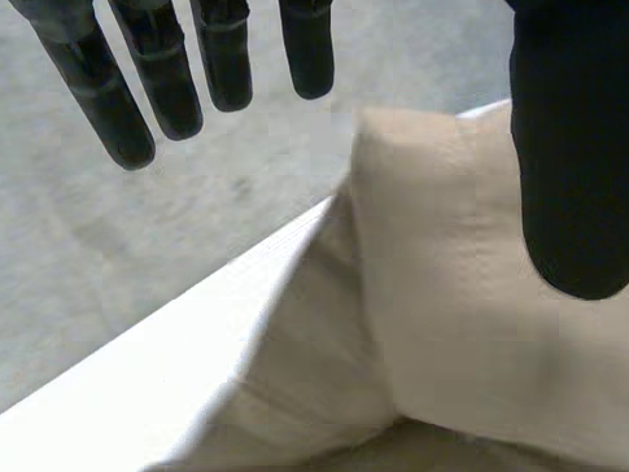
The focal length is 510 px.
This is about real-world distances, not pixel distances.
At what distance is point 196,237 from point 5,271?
0.202 meters

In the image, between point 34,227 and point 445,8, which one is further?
point 445,8

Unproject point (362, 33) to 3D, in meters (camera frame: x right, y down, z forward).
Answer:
(0.074, -0.313, 0.788)

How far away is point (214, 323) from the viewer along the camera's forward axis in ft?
1.465

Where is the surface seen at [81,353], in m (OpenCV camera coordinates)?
(-0.245, 0.123, 0.528)

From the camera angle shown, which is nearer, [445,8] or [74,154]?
[74,154]

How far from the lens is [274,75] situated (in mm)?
689

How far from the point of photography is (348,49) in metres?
0.768

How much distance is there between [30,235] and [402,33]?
63.9 cm

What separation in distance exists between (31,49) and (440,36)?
25.76 inches

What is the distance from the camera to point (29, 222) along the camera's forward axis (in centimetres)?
50.8

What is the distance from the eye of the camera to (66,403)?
0.430 meters

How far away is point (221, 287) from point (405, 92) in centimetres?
48.0

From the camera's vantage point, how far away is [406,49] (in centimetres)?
84.3

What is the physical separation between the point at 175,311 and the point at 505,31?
85.9 cm

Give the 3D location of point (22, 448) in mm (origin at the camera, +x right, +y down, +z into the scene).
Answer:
(-225, 164, 386)

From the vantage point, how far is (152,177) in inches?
22.99

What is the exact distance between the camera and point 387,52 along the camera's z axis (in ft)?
2.677

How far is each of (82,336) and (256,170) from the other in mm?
288

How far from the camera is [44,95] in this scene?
522 mm

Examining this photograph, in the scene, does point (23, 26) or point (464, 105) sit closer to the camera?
point (23, 26)
